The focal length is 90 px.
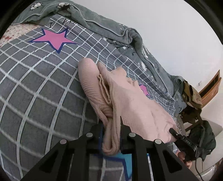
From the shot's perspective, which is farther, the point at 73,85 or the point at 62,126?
the point at 73,85

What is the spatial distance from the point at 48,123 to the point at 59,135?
2.3 centimetres

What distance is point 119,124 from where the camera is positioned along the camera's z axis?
10.2 centimetres

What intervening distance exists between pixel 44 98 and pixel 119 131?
11.4cm

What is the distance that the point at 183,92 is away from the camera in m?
0.58

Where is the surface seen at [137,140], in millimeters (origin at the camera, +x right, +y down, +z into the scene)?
(25, 41, 69)

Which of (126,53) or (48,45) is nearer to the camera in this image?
(48,45)

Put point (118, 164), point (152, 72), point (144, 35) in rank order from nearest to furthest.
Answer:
1. point (118, 164)
2. point (152, 72)
3. point (144, 35)

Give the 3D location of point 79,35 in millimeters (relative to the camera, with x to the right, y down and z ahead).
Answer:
(-123, -248, 268)

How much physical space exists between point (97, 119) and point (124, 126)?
60 mm

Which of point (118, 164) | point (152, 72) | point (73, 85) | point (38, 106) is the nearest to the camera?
point (38, 106)

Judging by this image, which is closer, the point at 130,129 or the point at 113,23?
the point at 130,129

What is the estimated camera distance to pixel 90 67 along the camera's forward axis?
0.16 m

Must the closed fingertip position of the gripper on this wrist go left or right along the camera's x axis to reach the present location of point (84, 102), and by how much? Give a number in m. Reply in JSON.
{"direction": "left", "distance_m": 0.045}

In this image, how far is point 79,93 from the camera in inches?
5.96

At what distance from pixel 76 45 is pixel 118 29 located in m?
0.28

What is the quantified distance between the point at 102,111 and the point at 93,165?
81 millimetres

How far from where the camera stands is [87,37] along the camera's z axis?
282mm

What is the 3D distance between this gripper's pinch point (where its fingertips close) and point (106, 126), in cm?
2.1

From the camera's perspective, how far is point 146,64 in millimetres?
475

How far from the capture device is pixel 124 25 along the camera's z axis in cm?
42.5

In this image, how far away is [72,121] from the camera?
11.3 cm

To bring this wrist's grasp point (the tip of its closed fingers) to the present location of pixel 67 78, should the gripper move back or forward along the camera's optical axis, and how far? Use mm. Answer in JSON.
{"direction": "forward", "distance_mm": 21}

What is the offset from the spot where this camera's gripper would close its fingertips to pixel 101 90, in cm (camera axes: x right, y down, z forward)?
(-1.4, -4.4, 0.4)

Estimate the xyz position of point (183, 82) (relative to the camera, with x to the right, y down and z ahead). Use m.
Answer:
(0.661, -0.125, 0.564)

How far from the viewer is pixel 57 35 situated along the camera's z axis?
7.90 inches

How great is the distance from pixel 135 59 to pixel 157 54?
0.53 metres
